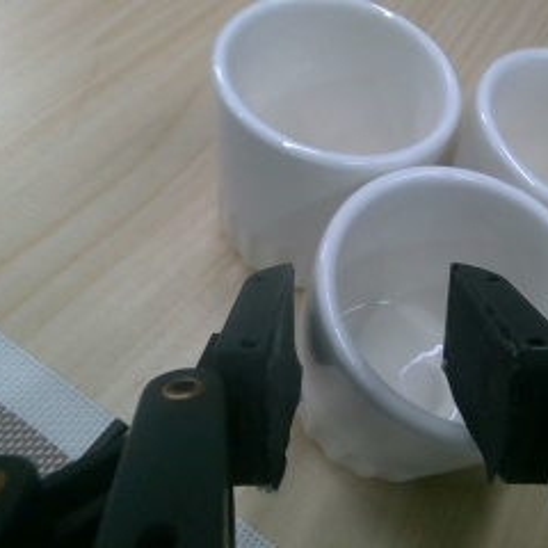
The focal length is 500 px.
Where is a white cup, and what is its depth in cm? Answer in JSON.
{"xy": [336, 83], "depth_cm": 15.2}
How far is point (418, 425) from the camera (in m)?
0.086
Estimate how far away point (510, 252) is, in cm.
12.2
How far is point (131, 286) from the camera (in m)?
0.160
